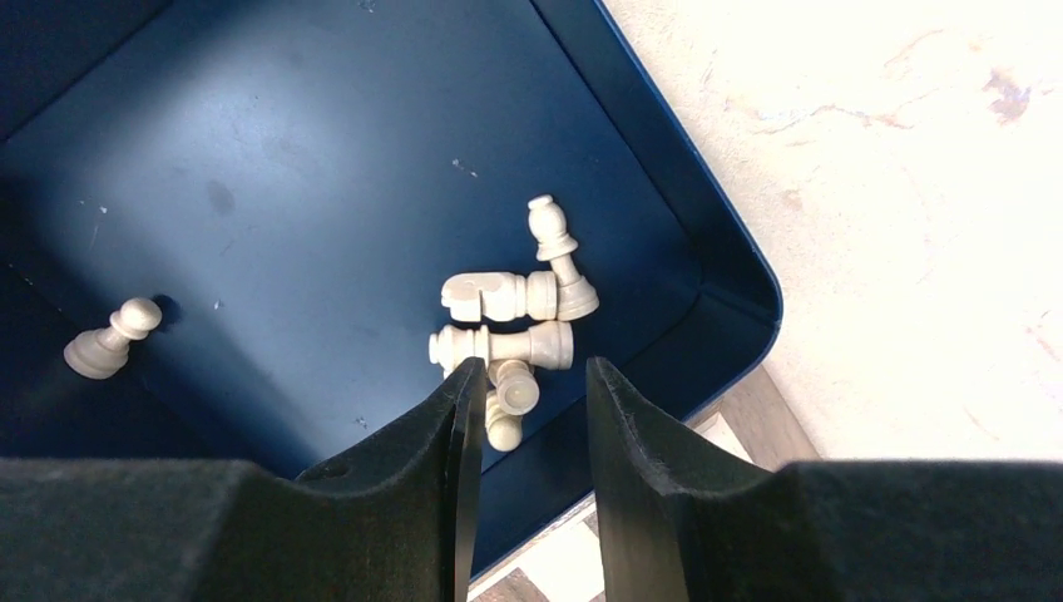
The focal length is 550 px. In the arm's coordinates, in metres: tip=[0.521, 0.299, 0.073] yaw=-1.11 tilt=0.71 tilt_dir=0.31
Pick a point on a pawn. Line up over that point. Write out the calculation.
Pawn: at (98, 351)
Going straight down, the gripper lands at: (522, 333)
Offset right in the picture ≈ -0.134 m
Offset up in the picture ≈ -0.002 m
Picture right, in the arm's axes = (cos(yaw), sin(yaw)) = (cos(-1.11), sin(-1.11)) = (0.445, -0.896)
Picture up, in the arm's axes = (-sin(yaw), cos(yaw)) = (0.896, 0.445)
Move = offset right × picture right + offset up × picture up = -0.134 × (0.445, -0.896) + (-0.002) × (0.896, 0.445) = (-0.061, 0.119) m
Goal = tip + move = (0.521, 0.299) + (-0.061, 0.119) = (0.460, 0.418) m
Distance to move = √((-0.061)² + 0.119²) = 0.134 m
Already lined up (within 0.02 m)? 0.134 ≥ 0.02, so no
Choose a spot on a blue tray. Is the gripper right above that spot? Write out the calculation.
Blue tray: at (286, 159)
Going straight down, the gripper lands at: (522, 333)
Offset right in the picture ≈ -0.075 m
Offset up in the picture ≈ 0.057 m
Picture right, in the arm's axes = (cos(yaw), sin(yaw)) = (cos(-1.11), sin(-1.11)) = (0.445, -0.896)
Picture up, in the arm's axes = (-sin(yaw), cos(yaw)) = (0.896, 0.445)
Move = offset right × picture right + offset up × picture up = -0.075 × (0.445, -0.896) + 0.057 × (0.896, 0.445) = (0.018, 0.093) m
Goal = tip + move = (0.521, 0.299) + (0.018, 0.093) = (0.539, 0.392) m
Distance to move = √(0.018² + 0.093²) = 0.095 m
Lined up (within 0.02 m)? 0.095 ≥ 0.02, so no
